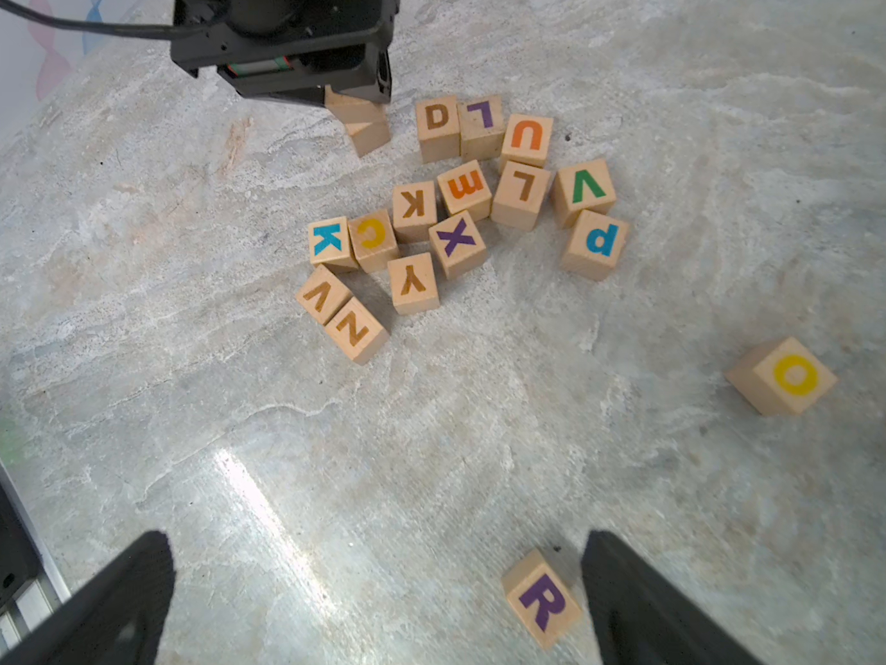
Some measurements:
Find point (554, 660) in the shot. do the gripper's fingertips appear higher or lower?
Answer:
higher
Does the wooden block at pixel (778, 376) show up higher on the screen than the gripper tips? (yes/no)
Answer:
yes
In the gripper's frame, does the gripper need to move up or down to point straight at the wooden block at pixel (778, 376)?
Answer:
down
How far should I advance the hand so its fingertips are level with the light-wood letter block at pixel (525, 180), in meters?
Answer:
0.23 m
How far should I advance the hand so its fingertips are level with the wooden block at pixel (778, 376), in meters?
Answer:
0.14 m
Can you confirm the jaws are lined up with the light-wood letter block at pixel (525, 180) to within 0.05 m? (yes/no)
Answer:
no
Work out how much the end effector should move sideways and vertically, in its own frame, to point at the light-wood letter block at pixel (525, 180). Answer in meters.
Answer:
0.09 m to the right; 0.03 m up
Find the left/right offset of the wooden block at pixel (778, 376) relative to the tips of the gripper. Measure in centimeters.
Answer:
21 cm to the right
